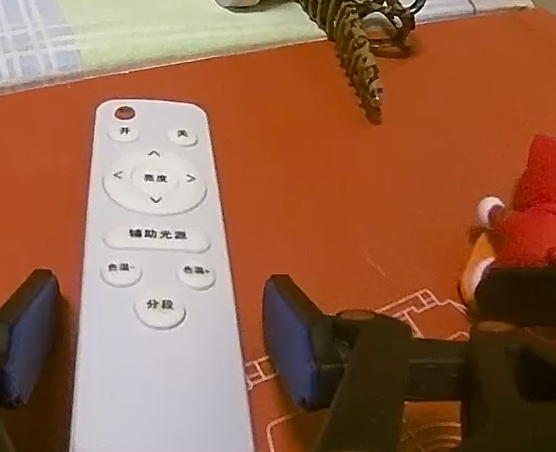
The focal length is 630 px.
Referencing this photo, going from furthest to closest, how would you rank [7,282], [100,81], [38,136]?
[100,81], [38,136], [7,282]

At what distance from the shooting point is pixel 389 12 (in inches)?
10.62

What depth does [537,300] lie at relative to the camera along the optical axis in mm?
167

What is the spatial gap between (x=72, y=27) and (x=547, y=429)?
237mm

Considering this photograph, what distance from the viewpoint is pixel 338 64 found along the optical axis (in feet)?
0.885

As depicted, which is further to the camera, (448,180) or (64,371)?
(448,180)

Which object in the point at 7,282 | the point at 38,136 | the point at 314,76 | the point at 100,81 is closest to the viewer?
the point at 7,282

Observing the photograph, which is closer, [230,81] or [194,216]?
[194,216]

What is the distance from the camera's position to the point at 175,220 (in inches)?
6.78

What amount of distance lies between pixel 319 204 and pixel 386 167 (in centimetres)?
3.6

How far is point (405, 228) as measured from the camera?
215mm

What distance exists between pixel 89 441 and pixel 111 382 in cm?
1.5

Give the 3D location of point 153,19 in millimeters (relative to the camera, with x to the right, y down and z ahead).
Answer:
(-53, -90, 261)

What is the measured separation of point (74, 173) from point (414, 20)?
0.568 feet

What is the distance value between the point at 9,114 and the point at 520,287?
176mm

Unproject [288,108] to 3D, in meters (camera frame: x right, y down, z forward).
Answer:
(0.004, -0.045, 0.242)

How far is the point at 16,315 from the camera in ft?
0.373

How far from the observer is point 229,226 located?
7.77 inches

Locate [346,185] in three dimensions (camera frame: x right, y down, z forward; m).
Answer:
(0.024, -0.014, 0.222)

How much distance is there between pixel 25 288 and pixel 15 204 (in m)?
0.063

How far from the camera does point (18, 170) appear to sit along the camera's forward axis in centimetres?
19.1

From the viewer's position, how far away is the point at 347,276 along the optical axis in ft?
0.641
